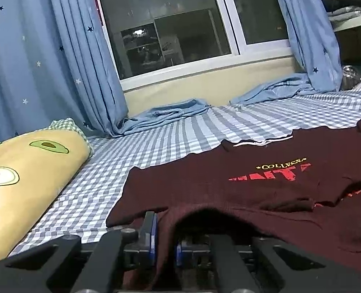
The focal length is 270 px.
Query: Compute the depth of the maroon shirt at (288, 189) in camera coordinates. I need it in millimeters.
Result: ~379 mm.
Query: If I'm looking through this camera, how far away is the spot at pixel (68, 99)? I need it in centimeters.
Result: ~145.7 cm.
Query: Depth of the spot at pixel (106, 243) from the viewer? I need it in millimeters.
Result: ~90 mm.
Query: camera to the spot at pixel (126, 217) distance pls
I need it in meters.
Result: ~0.432 m.
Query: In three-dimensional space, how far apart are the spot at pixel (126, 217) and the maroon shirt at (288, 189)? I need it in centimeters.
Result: ~26.6 cm.
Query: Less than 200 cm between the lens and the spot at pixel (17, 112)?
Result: Yes.
